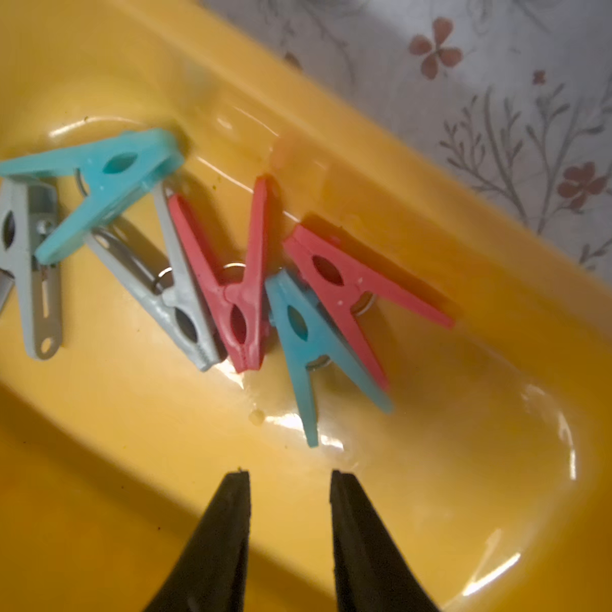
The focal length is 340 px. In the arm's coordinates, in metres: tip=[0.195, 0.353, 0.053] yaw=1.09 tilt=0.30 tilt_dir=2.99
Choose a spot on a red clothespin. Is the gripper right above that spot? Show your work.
Red clothespin: at (304, 245)
Going straight down, the gripper lands at: (299, 430)
Error right in the picture ≈ 0.002 m
Error up in the picture ≈ 0.064 m
Picture right, in the arm's axes = (cos(yaw), sin(yaw)) = (cos(1.09), sin(1.09)) = (0.462, 0.887)
Picture up, in the arm's axes = (-sin(yaw), cos(yaw)) = (-0.887, 0.462)
Move = error right × picture right + error up × picture up = 0.002 × (0.462, 0.887) + 0.064 × (-0.887, 0.462) = (-0.056, 0.031) m
Target = tip + move = (0.195, 0.353) + (-0.056, 0.031) = (0.139, 0.384) m
Length of the move = √((-0.056)² + 0.031²) = 0.064 m
Lined up (within 0.02 m)? 0.064 ≥ 0.02, so no
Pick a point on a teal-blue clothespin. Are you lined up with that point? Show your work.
Teal-blue clothespin: at (124, 164)
Going straight down, the gripper lands at: (299, 430)
Error right in the picture ≈ -0.052 m
Error up in the picture ≈ 0.085 m
Picture right, in the arm's axes = (cos(yaw), sin(yaw)) = (cos(1.09), sin(1.09)) = (0.462, 0.887)
Picture up, in the arm's axes = (-sin(yaw), cos(yaw)) = (-0.887, 0.462)
Move = error right × picture right + error up × picture up = -0.052 × (0.462, 0.887) + 0.085 × (-0.887, 0.462) = (-0.099, -0.007) m
Target = tip + move = (0.195, 0.353) + (-0.099, -0.007) = (0.096, 0.346) m
Length of the move = √((-0.099)² + (-0.007)²) = 0.099 m
Lined up (within 0.02 m)? 0.099 ≥ 0.02, so no
